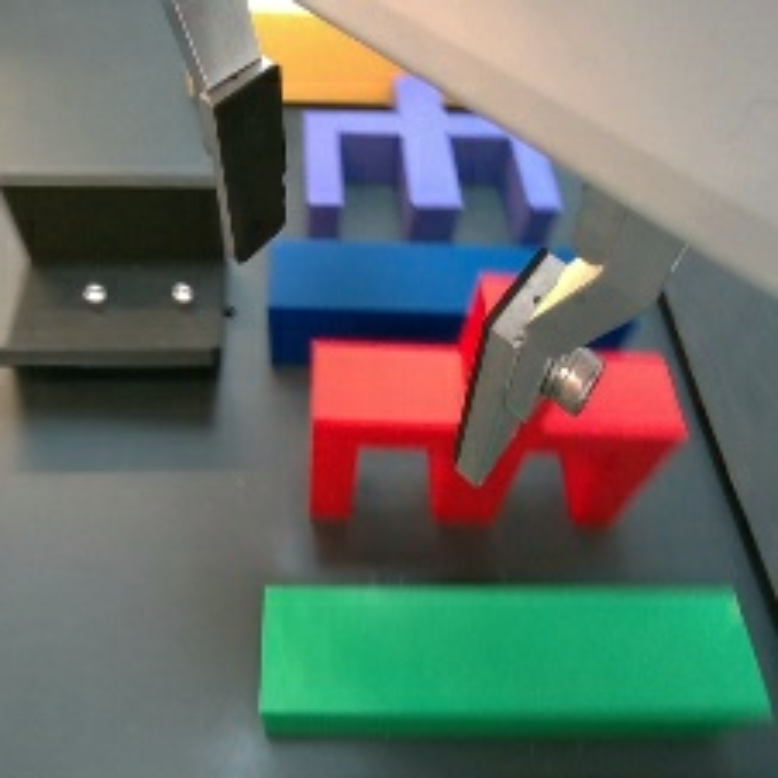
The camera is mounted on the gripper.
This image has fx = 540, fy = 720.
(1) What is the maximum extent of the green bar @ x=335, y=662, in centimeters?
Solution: About 19.8 centimeters
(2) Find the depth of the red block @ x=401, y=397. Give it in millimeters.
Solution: About 221 millimeters
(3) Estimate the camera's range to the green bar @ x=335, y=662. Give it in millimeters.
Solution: About 208 millimeters
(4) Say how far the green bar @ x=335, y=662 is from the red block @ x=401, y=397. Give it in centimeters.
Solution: About 8.3 centimeters
